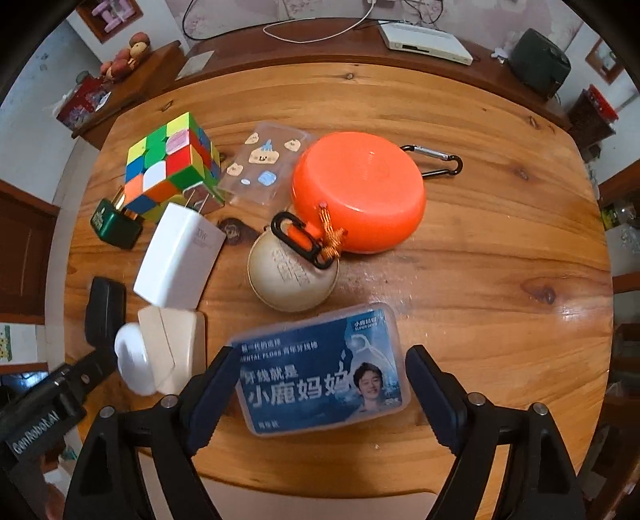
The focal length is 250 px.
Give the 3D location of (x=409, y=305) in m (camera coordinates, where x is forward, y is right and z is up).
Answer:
(0.146, 0.053, -0.014)

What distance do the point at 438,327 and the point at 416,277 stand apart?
0.114 feet

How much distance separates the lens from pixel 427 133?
16.2 centimetres

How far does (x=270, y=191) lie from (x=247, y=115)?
0.350 feet

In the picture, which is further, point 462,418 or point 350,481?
point 350,481

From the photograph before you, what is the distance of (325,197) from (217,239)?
0.076 m

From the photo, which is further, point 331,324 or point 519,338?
point 519,338

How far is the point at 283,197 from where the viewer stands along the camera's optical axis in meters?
0.141

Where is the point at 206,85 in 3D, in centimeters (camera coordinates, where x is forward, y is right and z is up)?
(18.2, -12.8, 21.5)

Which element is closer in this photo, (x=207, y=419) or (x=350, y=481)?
(x=207, y=419)

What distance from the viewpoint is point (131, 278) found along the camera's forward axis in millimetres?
156

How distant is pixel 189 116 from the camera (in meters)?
0.114

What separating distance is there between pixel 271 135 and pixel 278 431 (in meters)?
0.172

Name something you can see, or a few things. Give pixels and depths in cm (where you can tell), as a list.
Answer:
- gold round case [292,276]: 13.4 cm
- white charger [176,260]: 11.2 cm
- clear sticker case [264,164]
- carabiner [436,160]
- router [424,40]
- beige box [176,344]: 12.5 cm

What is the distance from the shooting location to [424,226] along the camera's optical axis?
152 mm

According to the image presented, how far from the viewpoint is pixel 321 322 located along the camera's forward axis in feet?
0.379

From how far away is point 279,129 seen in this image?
0.448ft

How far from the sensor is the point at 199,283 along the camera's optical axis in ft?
0.460
